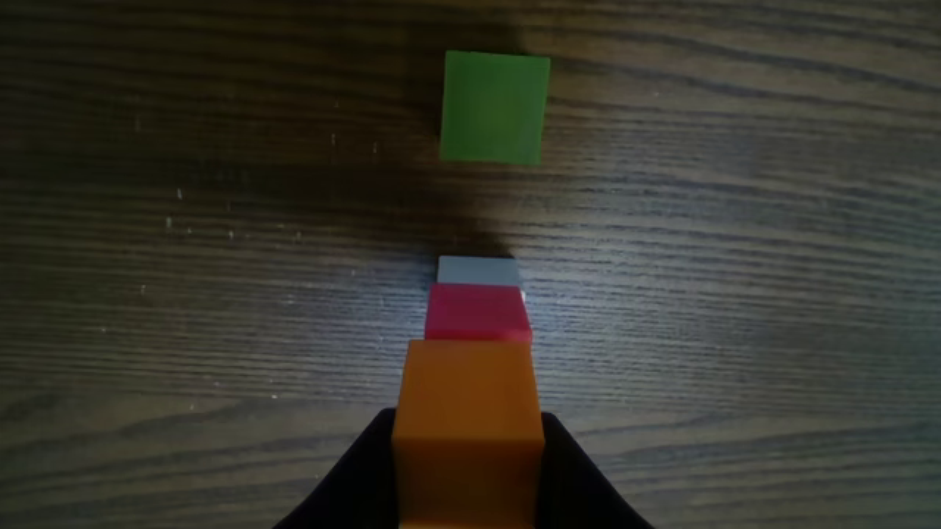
Q1. Would you mind estimating how wide the green cube @ 494,108 is? Measure in centimeters.
A1. 2.6

Q2. Identify the one closer to the camera: the grey cube @ 481,271 or the orange cube @ 466,396.
A2. orange cube

Q3. the depth at the red cube @ 477,312? Measure in centimeters.
A3. 12.5

Q4. Guess how far the green cube @ 494,108 is from the lens. Measure in centimeters.
A4. 12.3

